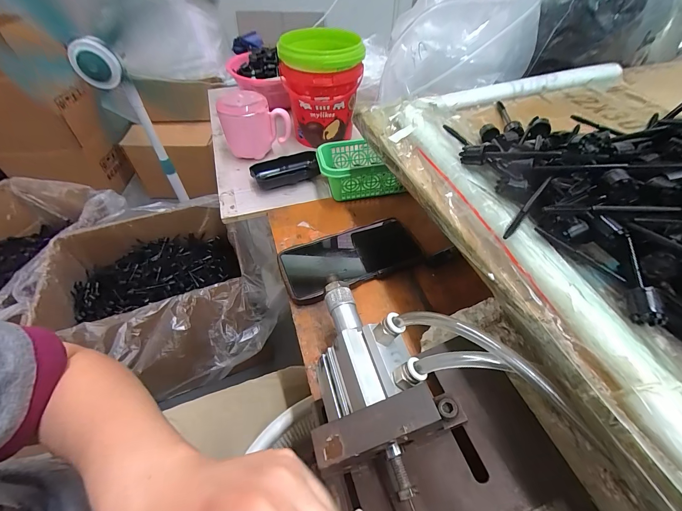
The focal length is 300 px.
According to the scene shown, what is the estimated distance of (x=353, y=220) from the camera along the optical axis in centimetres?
41.6

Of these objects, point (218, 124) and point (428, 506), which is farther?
point (218, 124)

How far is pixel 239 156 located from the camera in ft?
1.73

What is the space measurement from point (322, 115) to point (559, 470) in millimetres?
510

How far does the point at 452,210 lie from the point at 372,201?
0.767ft

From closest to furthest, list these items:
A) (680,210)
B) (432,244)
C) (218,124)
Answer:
(680,210) < (432,244) < (218,124)

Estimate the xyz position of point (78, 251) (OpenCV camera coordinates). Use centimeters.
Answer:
(-68.1, -1.0, 78.1)

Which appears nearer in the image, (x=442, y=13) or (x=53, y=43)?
(x=442, y=13)

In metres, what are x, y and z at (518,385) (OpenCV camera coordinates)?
(0.133, 0.097, 0.227)

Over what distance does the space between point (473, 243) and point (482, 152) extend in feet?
0.25

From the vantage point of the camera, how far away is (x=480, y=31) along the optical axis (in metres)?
0.38

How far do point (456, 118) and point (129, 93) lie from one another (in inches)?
35.89

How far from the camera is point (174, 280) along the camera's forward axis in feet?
2.57

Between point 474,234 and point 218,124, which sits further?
point 218,124

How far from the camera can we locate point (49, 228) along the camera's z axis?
3.429 ft

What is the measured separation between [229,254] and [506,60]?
794mm

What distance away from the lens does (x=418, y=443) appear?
21.0 centimetres

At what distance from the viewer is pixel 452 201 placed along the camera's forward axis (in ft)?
0.74

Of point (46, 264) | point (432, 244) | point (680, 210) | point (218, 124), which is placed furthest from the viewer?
point (46, 264)

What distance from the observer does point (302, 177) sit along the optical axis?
0.47m

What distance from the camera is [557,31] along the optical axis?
1.357 feet

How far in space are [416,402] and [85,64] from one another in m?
1.03

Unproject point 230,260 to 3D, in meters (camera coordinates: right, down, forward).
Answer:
(-0.330, 0.015, 0.904)
